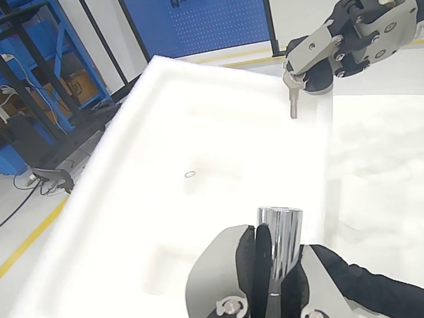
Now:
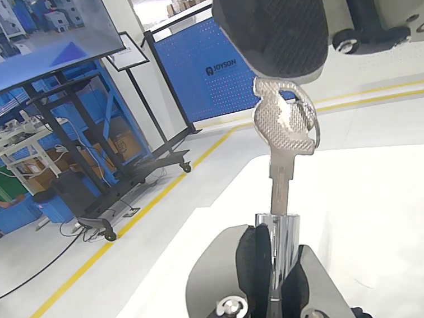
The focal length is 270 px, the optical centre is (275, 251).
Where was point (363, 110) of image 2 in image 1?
hidden
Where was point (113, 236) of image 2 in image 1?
[74, 189]
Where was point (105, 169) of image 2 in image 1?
[59, 113]
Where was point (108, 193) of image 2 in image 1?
[64, 141]
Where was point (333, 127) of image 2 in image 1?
hidden
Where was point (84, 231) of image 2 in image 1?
[41, 183]
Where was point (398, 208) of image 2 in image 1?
[383, 156]
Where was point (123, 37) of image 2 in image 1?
out of view
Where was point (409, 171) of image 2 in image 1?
[393, 121]
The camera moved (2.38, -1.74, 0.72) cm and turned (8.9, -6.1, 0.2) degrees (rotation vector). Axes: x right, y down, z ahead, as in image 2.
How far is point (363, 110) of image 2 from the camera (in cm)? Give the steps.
In image 1: hidden, so can't triangulate
Depth ≈ 244.8 cm
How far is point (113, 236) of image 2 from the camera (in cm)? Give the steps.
In image 1: (74, 189)
Lens distortion: too large to triangulate
Depth ≈ 186.5 cm
